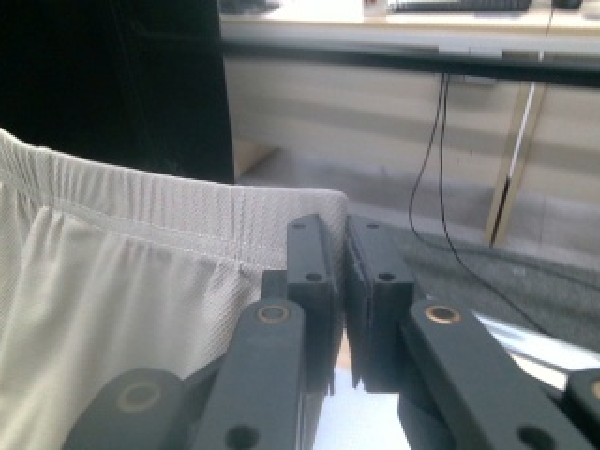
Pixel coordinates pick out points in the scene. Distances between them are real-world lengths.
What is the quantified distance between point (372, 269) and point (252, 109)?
1.684 metres

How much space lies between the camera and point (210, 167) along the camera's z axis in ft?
4.648

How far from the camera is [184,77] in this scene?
1228 mm

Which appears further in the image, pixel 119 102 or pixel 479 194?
pixel 479 194

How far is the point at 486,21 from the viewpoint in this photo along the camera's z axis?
3.851ft

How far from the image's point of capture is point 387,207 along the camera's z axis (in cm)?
161.5

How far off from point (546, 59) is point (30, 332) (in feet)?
4.299

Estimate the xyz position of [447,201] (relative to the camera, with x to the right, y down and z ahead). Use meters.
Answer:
(0.532, -0.085, 1.478)

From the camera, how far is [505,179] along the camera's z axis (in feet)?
4.392

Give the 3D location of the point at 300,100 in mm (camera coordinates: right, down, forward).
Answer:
(4, -473, 1546)

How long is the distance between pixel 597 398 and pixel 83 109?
4.219 feet

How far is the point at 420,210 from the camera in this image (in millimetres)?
1555

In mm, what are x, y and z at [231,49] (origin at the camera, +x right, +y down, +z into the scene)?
(-213, -546, 1264)

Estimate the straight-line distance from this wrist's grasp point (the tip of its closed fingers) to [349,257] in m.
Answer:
0.022

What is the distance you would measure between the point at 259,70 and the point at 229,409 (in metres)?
1.638

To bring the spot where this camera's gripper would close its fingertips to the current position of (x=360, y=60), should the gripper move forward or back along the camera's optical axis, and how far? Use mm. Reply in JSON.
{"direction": "forward", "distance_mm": 965}

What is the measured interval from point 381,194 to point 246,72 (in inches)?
28.02

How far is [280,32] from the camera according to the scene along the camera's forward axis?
4.811ft

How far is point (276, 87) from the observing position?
1.567 metres

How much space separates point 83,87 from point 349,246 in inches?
48.54

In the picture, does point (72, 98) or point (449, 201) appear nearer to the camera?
point (72, 98)

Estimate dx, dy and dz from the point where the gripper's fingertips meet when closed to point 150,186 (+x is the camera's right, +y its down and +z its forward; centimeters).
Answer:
(-5.5, -1.9, 1.7)

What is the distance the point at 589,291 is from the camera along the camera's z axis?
4.248 feet

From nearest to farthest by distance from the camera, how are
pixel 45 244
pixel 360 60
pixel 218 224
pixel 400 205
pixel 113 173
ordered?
pixel 218 224, pixel 113 173, pixel 45 244, pixel 360 60, pixel 400 205

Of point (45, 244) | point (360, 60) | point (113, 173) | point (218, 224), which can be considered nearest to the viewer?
point (218, 224)

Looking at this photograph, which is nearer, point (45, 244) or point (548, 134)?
point (45, 244)

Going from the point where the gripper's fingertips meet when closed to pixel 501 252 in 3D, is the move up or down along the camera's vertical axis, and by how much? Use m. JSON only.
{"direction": "down", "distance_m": 0.091}
